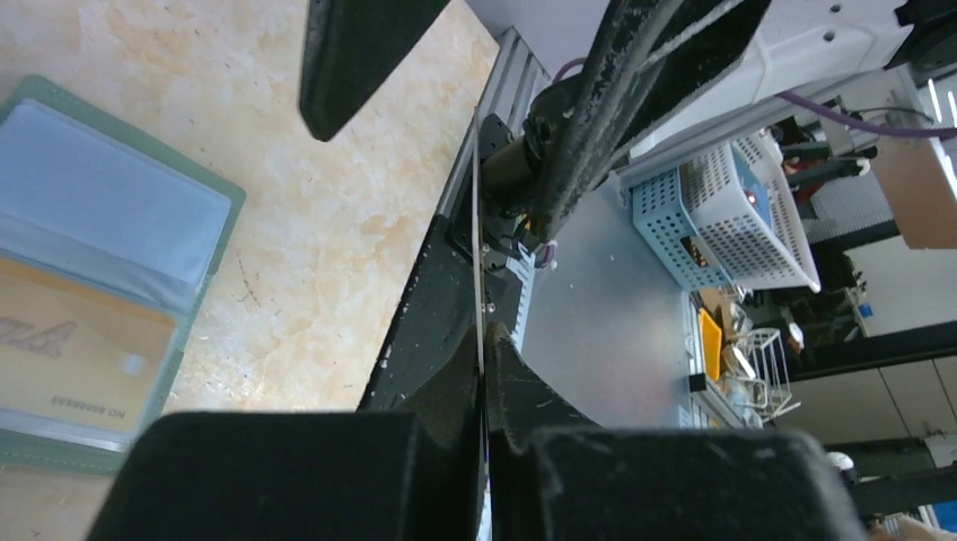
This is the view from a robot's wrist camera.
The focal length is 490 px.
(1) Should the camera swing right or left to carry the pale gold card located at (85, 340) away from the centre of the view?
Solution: right
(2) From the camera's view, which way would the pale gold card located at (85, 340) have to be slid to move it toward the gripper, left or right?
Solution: right
